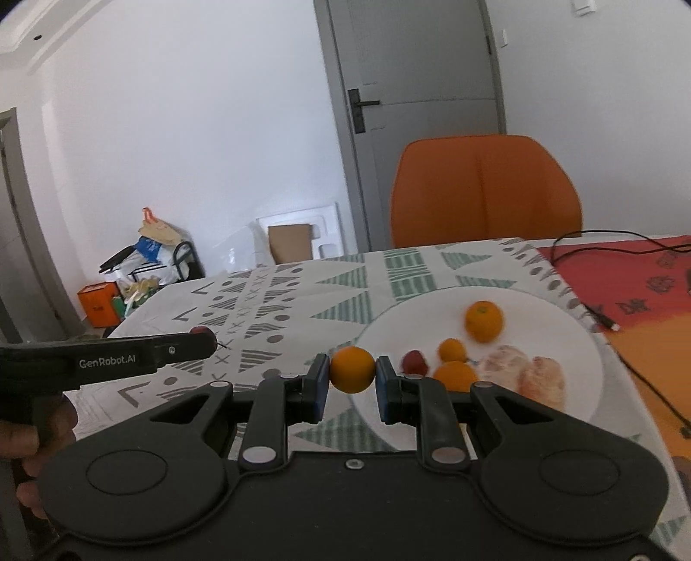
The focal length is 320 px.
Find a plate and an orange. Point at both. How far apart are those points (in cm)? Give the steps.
Plate: pixel (574, 345), depth ~ 22.2 cm
Orange: pixel (352, 369), depth ~ 12.3 cm
Offset in the image plane ~ 18.6 cm
Depth offset = 22.2 - 12.3 = 9.9 cm
Total distance = sqrt(offset in the image plane**2 + depth offset**2) = sqrt(18.6**2 + 9.9**2) = 21.1 cm
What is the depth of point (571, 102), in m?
0.794
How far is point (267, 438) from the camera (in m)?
0.062
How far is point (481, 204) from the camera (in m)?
0.712
